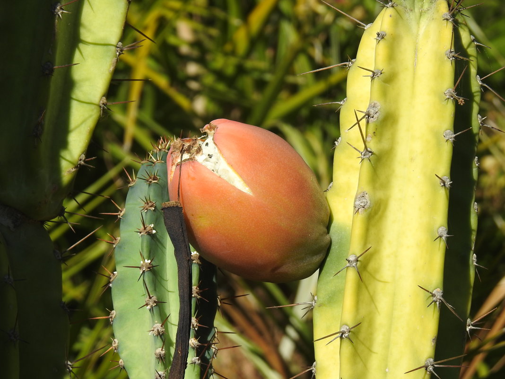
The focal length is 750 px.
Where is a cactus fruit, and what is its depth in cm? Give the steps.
Location: (250, 202)
Endpoints: (190, 138), (314, 270)
Span in the image = sqrt((314 - 190)^2 + (270 - 138)^2) = 181 px
Actual span ≈ 6.3 cm
Depth = focal length * actual span / span in the image = 750 * 6.3 / 181 = 26.1 cm
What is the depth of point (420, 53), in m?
0.27
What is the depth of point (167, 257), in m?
0.29
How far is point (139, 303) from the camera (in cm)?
29.3
